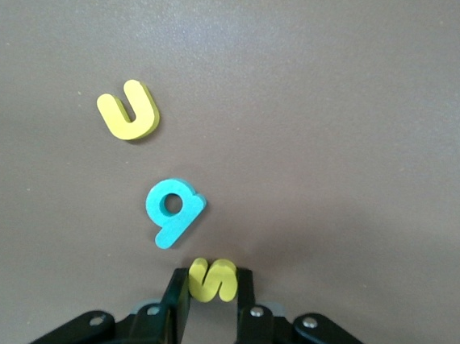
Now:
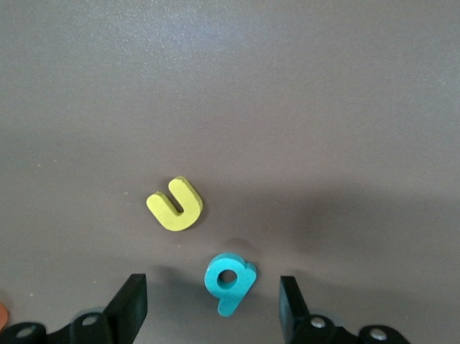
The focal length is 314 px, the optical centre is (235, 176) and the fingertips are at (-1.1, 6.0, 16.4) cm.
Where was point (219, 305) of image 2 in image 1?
[157, 234]
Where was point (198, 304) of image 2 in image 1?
[134, 228]
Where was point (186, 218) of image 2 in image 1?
[136, 127]
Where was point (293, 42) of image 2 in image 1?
out of view
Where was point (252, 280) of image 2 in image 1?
[198, 211]
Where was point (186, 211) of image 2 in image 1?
[138, 119]
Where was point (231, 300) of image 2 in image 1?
[171, 229]
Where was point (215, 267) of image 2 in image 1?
[160, 188]
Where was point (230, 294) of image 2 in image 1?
[172, 222]
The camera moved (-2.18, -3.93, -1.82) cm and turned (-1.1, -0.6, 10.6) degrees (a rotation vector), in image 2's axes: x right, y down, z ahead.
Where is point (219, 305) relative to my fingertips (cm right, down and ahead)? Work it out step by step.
In image 1: (157, 234)
Lens distortion: small
Corrected for the turn = (157, 234) rotated by (1.1, 0.6, -10.6) degrees = (172, 241)
Disparity in y = 241 - 305 = -64 px
Pixels from centre = 241 - 176 = 65 px
Depth = (focal length * move down - pixels from centre * move ahead) / disparity = (314 * (-3.93) - 65 * (-1.82)) / (-64) = (-1234.02 - (-118.3)) / (-64) = -1115.72 / (-64) = 17.4 cm
Right of the camera = (x - centre x) * depth / focal length = (219 - 235) * 17.4 / 314 = -0.9 cm
Down from the camera = (y - centre y) * depth / focal length = (305 - 176) * 17.4 / 314 = 7.1 cm
Offset = (right, down, depth) - fingertips = (-0.9, 7.1, 17.4) - (-1.1, 6.0, 16.4) = (0.2, 1.1, 1.0) cm
Between the fingers? maybe
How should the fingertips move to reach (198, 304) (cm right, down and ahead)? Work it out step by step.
In image 1: (134, 228)
Lens distortion: small
Corrected for the turn = (134, 228) rotated by (1.1, 0.6, -10.6) degrees = (149, 239)
Disparity in y = 239 - 304 = -65 px
Pixels from centre = 239 - 176 = 63 px
Depth = (focal length * move down - pixels from centre * move ahead) / disparity = (314 * (-3.93) - 63 * (-1.82)) / (-65) = (-1234.02 - (-114.66)) / (-65) = -1119.36 / (-65) = 17.2 cm
Right of the camera = (x - centre x) * depth / focal length = (198 - 235) * 17.2 / 314 = -2.0 cm
Down from the camera = (y - centre y) * depth / focal length = (304 - 176) * 17.2 / 314 = 7.0 cm
Offset = (right, down, depth) - fingertips = (-2.0, 7.0, 17.2) - (-1.1, 6.0, 16.4) = (-0.9, 1.0, 0.8) cm
Between the fingers? maybe
